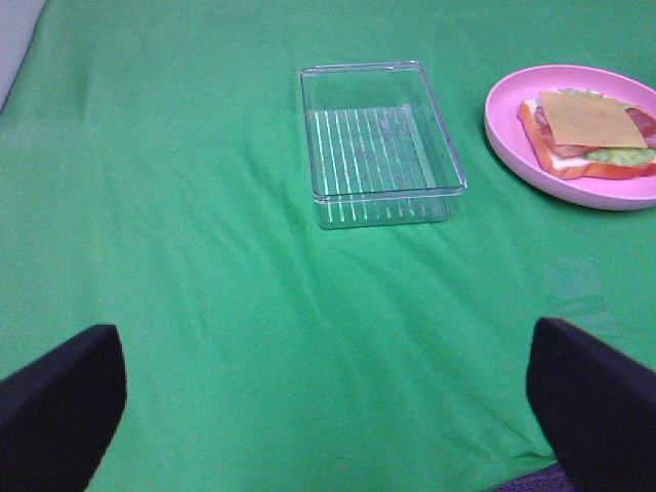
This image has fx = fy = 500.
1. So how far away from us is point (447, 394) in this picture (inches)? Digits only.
14.3
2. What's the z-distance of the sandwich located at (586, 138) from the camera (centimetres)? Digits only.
48.9
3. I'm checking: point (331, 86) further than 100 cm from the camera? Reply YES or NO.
NO.
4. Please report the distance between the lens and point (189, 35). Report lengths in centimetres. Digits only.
66.3
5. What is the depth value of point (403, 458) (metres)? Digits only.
0.336
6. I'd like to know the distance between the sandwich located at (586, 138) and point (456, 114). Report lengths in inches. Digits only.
5.3
